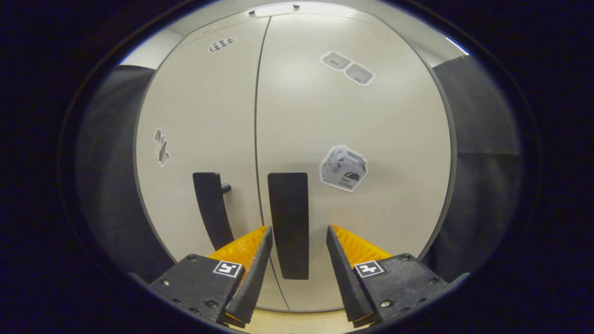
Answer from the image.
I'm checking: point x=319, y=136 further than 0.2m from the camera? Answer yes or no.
no
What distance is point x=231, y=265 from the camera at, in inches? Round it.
about 3in
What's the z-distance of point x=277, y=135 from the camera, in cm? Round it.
about 14cm
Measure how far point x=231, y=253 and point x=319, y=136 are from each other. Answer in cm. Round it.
about 14cm
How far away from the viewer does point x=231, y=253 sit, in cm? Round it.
about 9cm
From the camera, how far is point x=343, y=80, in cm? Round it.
about 12cm
